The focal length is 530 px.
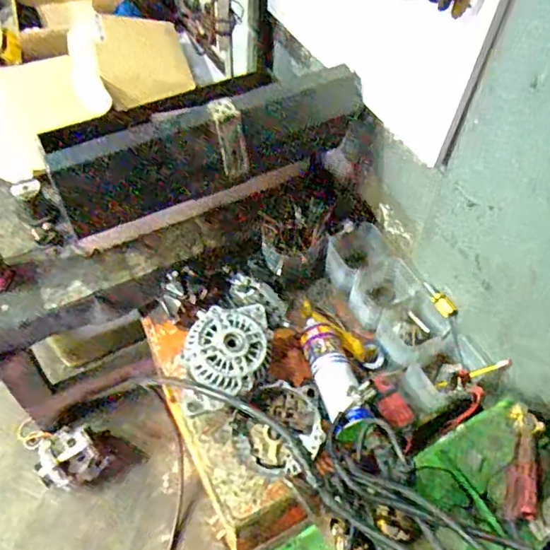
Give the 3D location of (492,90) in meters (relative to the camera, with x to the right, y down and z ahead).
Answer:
(0.274, -0.232, 0.666)

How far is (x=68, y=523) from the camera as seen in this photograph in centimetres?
123.7

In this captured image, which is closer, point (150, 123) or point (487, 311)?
point (487, 311)

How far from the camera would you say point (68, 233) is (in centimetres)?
97.0

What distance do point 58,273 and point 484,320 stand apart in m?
0.750

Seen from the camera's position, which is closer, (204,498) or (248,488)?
(248,488)

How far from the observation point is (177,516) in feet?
4.007

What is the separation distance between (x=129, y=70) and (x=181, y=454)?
912 millimetres

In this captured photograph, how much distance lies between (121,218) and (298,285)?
1.158 feet

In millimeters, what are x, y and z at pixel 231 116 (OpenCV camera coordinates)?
(-63, -229, 767)

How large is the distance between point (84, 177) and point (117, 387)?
0.648 meters

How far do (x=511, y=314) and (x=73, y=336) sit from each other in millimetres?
1039

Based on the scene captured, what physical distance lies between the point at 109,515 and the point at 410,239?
0.940m

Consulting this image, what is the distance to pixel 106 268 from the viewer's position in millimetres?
998

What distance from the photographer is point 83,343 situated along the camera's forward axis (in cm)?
137.9

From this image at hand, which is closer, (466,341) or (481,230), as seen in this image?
(481,230)

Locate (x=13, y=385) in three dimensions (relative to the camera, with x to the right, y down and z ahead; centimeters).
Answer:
(-62.6, 26.5, 126.7)

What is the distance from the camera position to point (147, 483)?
1277 mm

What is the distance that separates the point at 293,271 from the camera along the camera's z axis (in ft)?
3.303

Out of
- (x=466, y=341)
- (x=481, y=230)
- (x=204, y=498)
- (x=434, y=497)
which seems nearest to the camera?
(x=434, y=497)

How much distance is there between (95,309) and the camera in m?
0.962

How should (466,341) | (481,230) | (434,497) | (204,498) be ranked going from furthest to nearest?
(204,498), (466,341), (481,230), (434,497)

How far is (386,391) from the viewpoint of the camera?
2.954 ft
